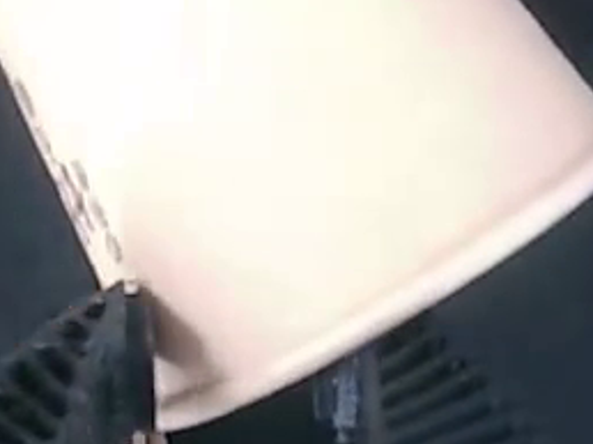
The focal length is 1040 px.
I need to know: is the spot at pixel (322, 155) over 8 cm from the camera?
Yes
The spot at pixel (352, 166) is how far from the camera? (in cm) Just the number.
11.0
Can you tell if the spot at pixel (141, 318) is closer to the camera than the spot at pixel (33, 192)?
Yes
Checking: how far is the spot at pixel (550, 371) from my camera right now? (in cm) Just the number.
18.1
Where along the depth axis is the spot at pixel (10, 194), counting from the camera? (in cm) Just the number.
17.3
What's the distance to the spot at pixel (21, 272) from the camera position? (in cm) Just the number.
17.7
